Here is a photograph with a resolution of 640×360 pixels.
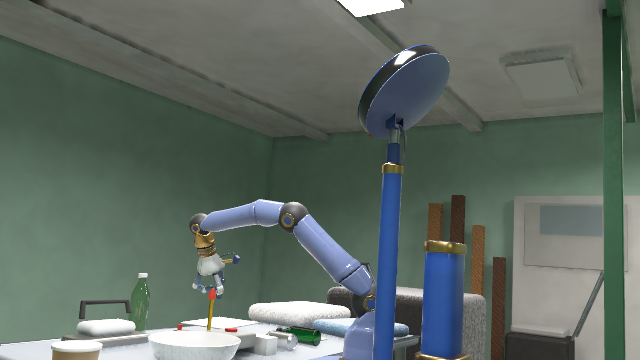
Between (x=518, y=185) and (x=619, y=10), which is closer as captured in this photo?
(x=619, y=10)

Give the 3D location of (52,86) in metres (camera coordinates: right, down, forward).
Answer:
(-2.626, -0.918, 5.103)

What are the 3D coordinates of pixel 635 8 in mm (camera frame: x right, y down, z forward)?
(2084, -1133, 3434)

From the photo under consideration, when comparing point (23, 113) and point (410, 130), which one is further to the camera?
point (410, 130)

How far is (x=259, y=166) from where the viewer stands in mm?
7777

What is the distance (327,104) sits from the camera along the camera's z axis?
610.7cm

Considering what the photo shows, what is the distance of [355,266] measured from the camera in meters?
1.505

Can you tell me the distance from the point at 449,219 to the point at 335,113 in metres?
1.914

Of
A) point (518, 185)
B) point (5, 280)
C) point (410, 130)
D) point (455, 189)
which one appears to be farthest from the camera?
point (410, 130)

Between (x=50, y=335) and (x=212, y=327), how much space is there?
138.92 inches

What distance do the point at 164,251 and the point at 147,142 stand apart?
4.316ft

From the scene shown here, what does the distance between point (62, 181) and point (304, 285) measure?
137.93 inches

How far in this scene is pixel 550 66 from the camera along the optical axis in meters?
4.258

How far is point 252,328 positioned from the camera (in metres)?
2.444

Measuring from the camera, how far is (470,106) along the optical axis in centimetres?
578.3

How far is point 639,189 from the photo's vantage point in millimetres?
5343

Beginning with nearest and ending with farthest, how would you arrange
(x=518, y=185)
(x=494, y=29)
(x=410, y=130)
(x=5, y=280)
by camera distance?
(x=494, y=29) → (x=5, y=280) → (x=518, y=185) → (x=410, y=130)

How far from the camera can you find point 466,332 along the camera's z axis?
11.096ft

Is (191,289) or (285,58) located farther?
(191,289)

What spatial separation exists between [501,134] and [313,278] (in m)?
3.146

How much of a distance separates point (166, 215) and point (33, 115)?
1.902m

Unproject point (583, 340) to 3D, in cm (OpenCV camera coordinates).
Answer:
(266.7, 162.4, 526.1)

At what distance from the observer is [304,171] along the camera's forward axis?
764.1cm
